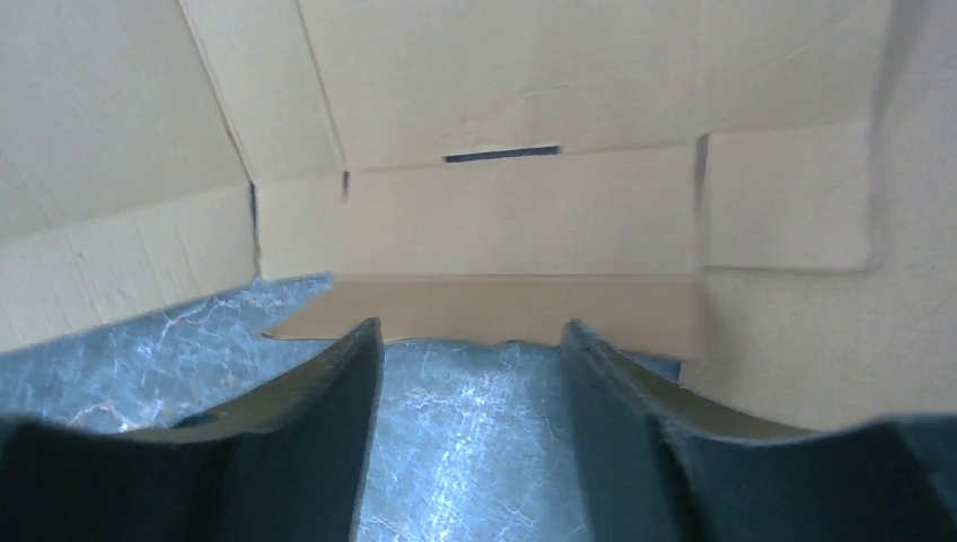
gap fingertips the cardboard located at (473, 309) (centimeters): 6.1
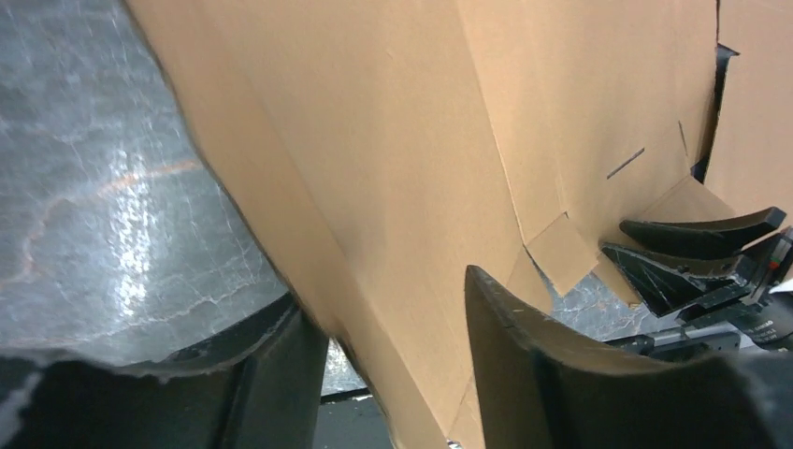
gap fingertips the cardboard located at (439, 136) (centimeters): 15.8
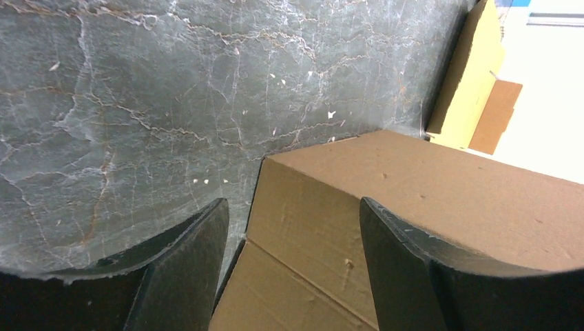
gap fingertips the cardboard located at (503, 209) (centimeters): 12.8
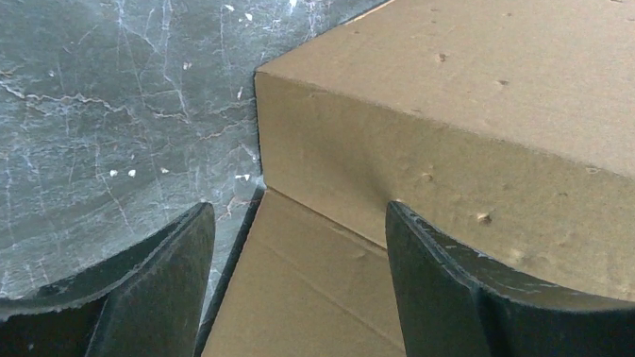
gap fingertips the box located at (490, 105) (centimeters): 7.5
